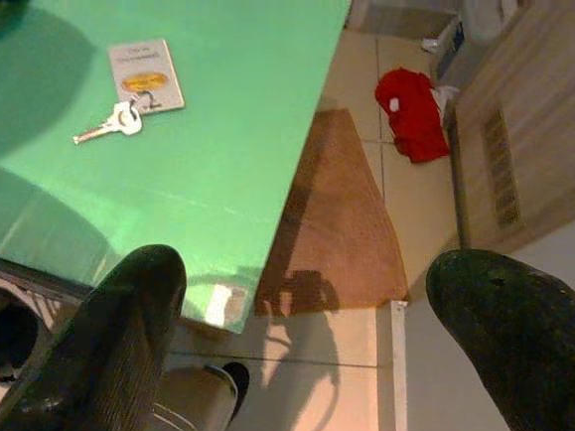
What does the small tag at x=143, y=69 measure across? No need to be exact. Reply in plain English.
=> Roughly 0.05 m.
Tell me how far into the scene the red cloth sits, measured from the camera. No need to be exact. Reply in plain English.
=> Roughly 0.92 m.
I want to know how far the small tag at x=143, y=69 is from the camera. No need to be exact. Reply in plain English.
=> I'd say 0.34 m.
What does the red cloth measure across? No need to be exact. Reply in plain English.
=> About 0.11 m, judging by the image.
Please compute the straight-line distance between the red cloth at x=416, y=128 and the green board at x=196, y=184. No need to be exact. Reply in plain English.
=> That's roughly 0.76 m.
